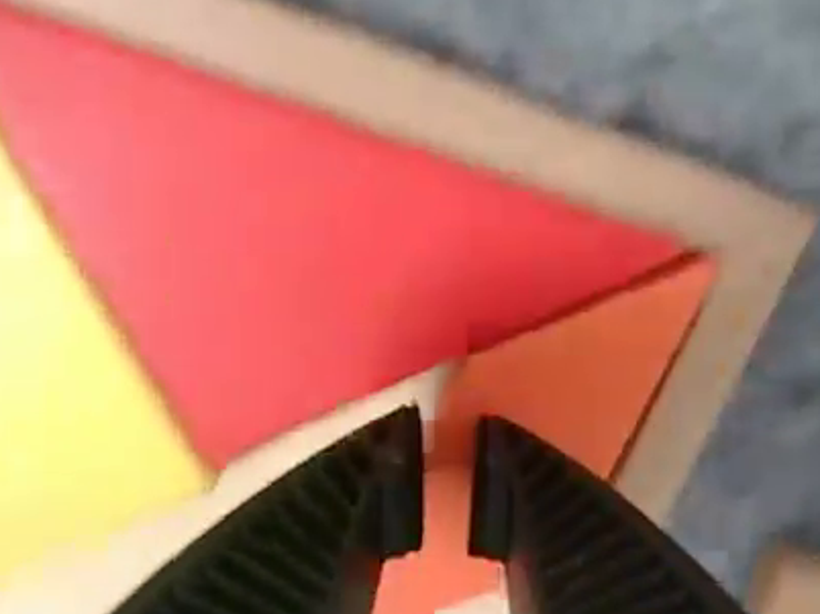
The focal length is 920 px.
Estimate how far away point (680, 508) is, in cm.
14.5
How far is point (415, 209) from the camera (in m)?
0.125
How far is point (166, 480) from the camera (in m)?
0.135
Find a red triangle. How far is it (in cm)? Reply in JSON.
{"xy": [288, 260], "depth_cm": 12.7}
